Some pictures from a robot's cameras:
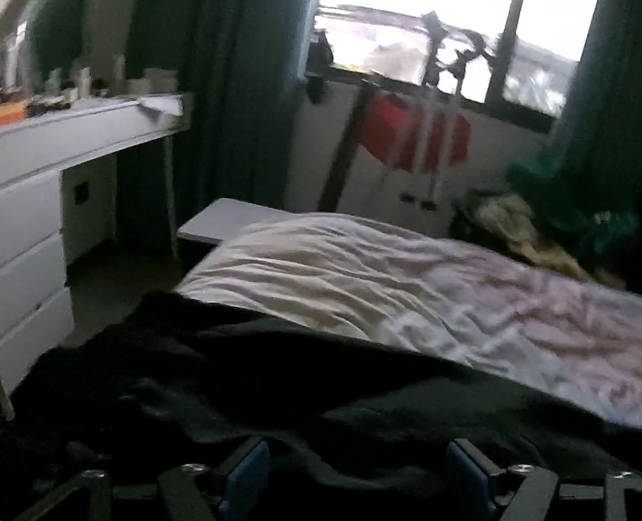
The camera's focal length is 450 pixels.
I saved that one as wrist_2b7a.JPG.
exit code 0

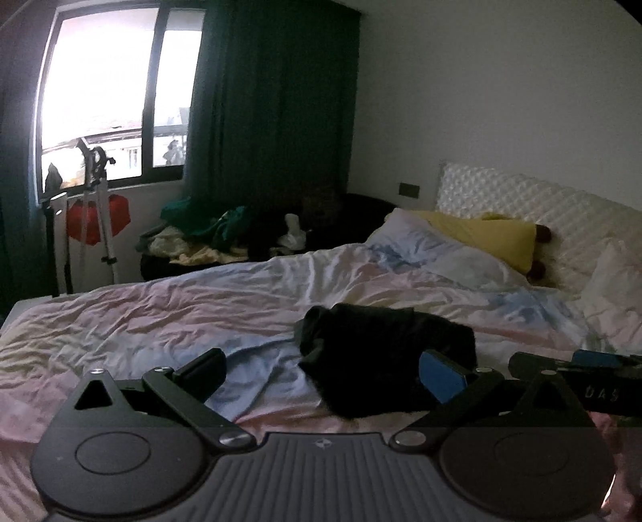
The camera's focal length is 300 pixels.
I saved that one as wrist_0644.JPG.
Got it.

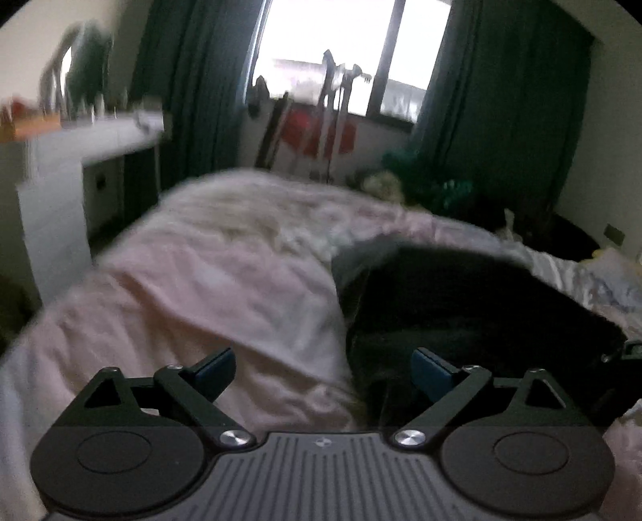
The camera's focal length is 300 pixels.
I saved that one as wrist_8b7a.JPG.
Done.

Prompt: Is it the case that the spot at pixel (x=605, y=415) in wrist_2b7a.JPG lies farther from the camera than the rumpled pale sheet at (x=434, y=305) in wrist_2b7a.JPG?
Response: no

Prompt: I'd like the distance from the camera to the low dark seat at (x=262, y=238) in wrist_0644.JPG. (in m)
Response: I'd estimate 1.67 meters.

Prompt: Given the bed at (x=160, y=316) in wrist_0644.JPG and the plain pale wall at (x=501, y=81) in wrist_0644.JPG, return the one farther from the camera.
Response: The plain pale wall is deeper.

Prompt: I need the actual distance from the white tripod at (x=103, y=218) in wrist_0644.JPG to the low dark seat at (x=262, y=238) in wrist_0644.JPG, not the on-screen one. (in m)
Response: approx 0.89 meters

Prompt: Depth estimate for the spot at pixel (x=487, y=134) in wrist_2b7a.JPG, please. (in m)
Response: Estimated at 1.78 meters.

